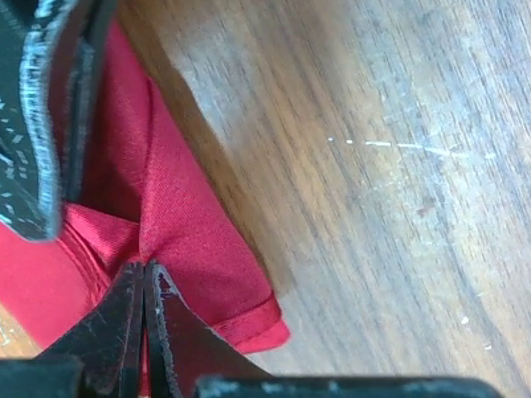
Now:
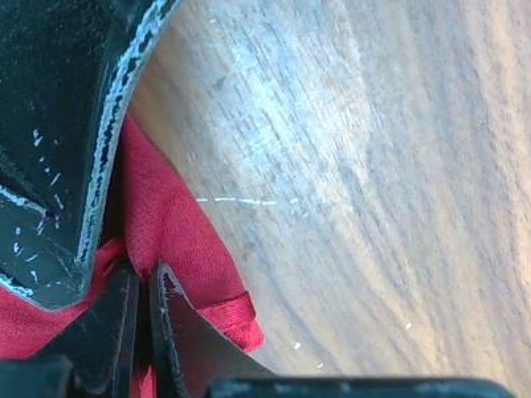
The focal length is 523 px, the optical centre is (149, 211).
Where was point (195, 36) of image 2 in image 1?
out of view
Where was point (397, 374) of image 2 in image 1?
on the gripper
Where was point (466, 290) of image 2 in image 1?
out of view
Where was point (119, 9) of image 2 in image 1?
moved
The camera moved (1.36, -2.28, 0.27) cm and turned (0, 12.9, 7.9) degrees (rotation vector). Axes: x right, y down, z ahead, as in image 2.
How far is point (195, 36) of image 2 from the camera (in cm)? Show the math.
Same point in image 1: out of view, so can't triangulate
Estimated depth ≈ 14.0 cm
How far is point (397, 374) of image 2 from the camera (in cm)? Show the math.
Same point in image 1: it moves with the camera, so can't triangulate
Estimated depth ≈ 3.4 cm
